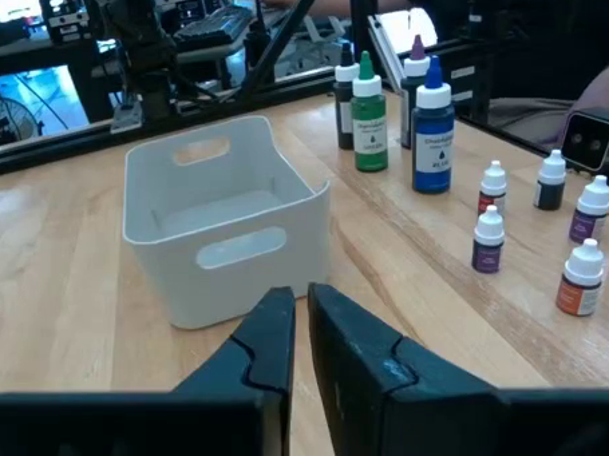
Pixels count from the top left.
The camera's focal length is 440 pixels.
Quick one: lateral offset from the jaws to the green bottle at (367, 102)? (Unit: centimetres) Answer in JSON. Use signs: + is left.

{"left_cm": -9.8}

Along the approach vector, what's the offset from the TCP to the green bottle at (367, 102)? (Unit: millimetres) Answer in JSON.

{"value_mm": 347}

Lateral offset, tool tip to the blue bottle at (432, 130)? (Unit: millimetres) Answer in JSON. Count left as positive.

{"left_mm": -142}

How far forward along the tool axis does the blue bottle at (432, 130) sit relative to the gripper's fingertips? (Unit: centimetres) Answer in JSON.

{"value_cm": 28.4}

